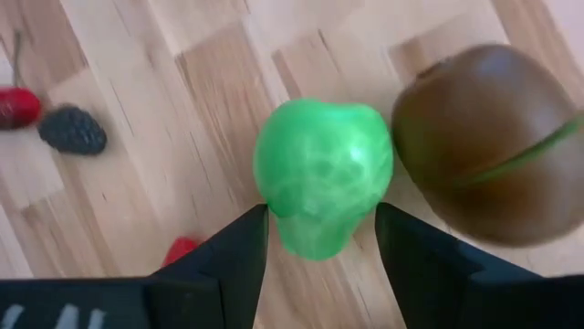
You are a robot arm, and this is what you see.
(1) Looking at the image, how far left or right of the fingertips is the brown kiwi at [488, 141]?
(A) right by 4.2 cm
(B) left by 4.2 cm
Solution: A
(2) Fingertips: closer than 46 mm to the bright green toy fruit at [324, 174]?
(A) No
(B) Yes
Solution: B
